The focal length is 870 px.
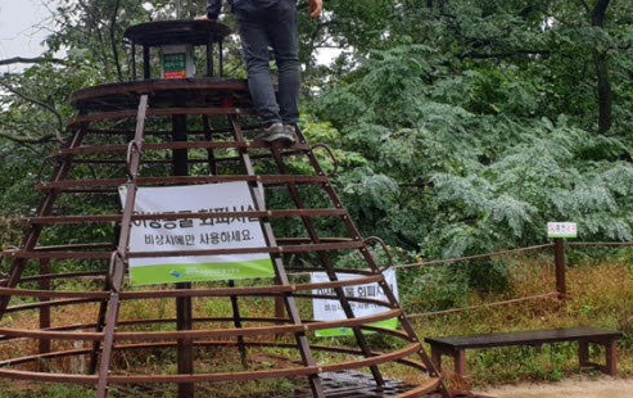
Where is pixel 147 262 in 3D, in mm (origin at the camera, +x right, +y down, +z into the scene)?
(-928, 348, 4699)

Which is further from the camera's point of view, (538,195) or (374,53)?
(374,53)

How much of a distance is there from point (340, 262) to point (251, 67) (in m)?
6.11

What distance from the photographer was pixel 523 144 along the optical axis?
13.3 m

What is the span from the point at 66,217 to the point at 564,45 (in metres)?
13.8

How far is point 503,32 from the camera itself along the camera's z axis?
1607 cm

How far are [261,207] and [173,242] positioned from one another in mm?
520

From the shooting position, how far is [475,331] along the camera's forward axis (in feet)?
30.4

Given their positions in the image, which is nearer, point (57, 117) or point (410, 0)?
point (57, 117)

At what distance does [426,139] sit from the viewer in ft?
39.8

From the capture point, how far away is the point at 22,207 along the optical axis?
1086cm

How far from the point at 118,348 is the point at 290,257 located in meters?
5.10

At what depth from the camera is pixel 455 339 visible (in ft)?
25.6

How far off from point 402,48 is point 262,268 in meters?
9.81

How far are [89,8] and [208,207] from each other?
8230mm

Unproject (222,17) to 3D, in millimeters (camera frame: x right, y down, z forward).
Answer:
(-1517, -2916, 14052)

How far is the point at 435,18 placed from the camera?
15880 mm

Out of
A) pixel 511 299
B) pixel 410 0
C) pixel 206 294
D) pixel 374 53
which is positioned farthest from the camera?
pixel 410 0

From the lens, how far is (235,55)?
12663 millimetres

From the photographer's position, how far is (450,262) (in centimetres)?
967

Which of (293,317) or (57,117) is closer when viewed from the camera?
(293,317)

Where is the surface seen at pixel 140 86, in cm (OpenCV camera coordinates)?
(-97, -62, 473)

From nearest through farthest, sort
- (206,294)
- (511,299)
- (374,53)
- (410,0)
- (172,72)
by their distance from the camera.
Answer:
(206,294)
(172,72)
(511,299)
(374,53)
(410,0)
